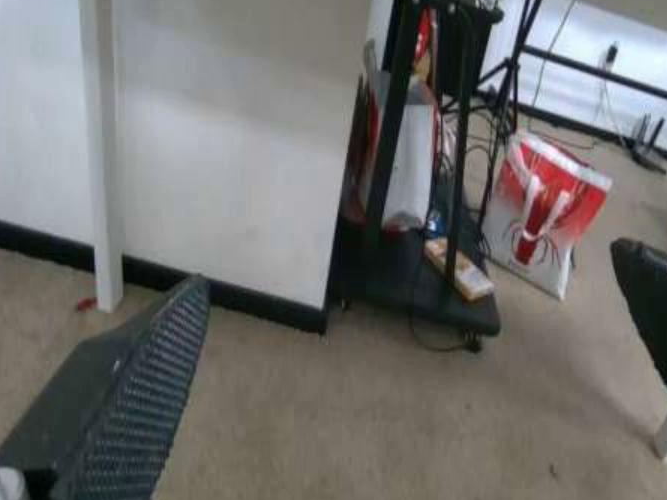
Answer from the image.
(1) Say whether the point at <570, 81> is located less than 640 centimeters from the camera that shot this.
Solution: Yes
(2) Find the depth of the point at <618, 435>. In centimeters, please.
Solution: 102.3 centimeters
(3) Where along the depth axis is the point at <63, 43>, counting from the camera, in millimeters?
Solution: 879 millimeters
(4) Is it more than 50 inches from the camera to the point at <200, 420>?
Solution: No
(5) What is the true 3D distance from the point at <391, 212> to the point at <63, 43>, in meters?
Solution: 0.706 meters
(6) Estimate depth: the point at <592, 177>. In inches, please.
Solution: 49.8 inches
